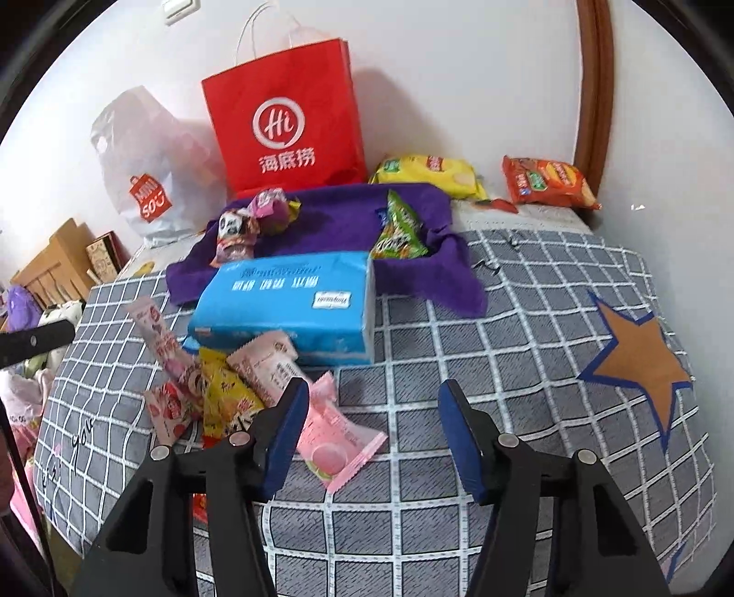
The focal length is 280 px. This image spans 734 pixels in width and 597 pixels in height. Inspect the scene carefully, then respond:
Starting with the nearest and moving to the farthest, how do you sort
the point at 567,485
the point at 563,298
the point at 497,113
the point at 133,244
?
the point at 567,485, the point at 563,298, the point at 497,113, the point at 133,244

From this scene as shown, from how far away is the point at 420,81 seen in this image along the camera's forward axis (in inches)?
14.59

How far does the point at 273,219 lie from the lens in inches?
12.98

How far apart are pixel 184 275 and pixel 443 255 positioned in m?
0.290

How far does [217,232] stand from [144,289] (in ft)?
0.496

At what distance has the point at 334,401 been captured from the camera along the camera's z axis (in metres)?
0.187

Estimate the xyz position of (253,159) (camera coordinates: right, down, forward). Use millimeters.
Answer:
(-193, -246, 378)

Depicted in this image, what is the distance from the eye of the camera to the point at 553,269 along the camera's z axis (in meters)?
0.285

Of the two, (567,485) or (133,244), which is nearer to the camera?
(567,485)

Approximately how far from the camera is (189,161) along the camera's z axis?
355mm

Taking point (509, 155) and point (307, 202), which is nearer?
point (307, 202)

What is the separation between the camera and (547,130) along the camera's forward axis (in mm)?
401

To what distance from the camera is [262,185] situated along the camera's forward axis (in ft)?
1.355

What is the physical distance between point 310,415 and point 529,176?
492 millimetres

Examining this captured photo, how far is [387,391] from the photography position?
21.0 cm

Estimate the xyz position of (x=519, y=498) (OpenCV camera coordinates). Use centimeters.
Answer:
(3.6, 4.5, 5.1)

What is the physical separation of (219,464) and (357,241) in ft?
1.022

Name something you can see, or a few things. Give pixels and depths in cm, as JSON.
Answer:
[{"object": "blue tissue pack", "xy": [293, 303], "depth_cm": 20.2}]
